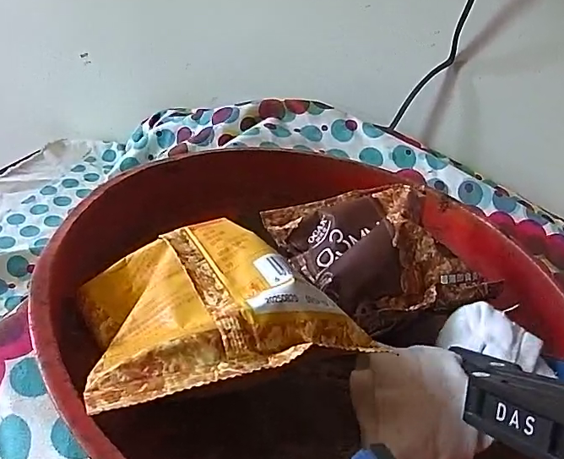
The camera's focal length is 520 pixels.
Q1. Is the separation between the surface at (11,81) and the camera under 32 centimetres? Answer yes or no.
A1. No

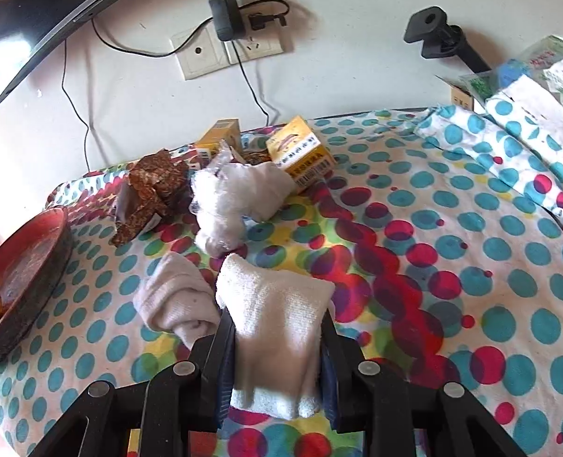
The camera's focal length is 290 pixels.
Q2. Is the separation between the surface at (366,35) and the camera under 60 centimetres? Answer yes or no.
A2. Yes

